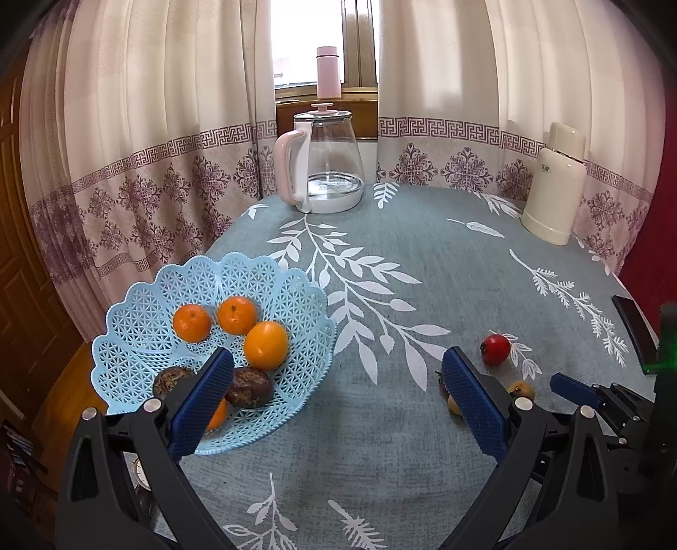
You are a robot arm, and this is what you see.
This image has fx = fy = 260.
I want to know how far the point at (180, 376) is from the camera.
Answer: 170 mm.
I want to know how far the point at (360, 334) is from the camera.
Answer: 253 mm.
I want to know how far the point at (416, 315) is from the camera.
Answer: 269 mm.
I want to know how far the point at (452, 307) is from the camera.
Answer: 277 mm.
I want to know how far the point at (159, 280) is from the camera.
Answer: 234 mm.
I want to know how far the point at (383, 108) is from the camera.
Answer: 506 mm.
